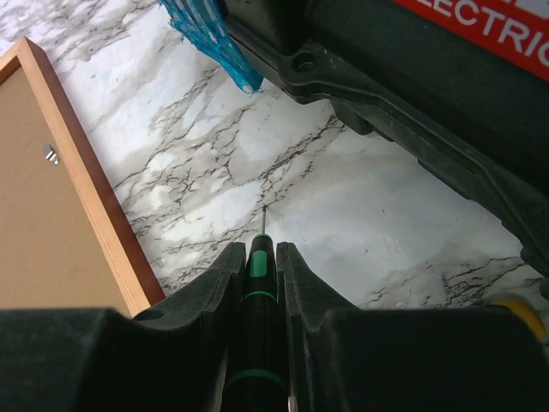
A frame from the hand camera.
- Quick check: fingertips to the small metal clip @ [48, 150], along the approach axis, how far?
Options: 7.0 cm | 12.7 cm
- 12.7 cm
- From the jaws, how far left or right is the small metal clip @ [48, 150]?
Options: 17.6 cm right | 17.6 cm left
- 17.6 cm left
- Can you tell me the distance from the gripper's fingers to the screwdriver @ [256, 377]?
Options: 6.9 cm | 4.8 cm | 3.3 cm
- 6.9 cm
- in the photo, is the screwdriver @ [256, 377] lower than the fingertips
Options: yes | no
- yes
